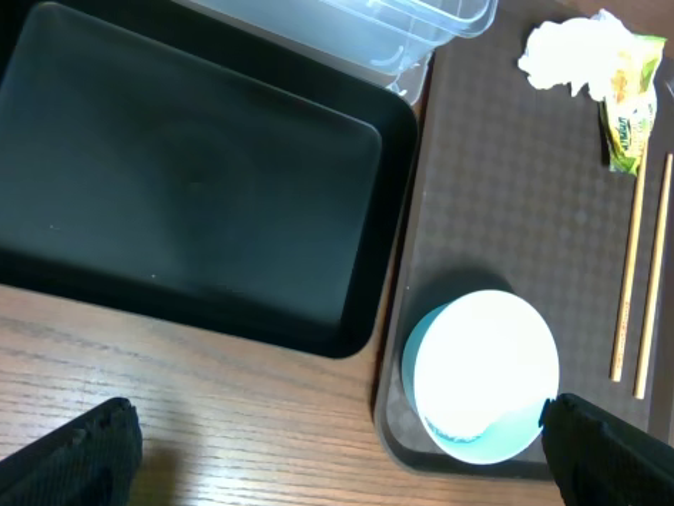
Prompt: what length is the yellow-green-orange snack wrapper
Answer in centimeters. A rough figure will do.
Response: 12 centimetres

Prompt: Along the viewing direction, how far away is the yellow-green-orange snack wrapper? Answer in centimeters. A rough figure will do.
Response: 43 centimetres

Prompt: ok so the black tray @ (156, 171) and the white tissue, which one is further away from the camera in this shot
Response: the white tissue

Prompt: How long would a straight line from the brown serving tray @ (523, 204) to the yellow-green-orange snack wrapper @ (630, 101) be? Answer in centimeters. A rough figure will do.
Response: 15 centimetres

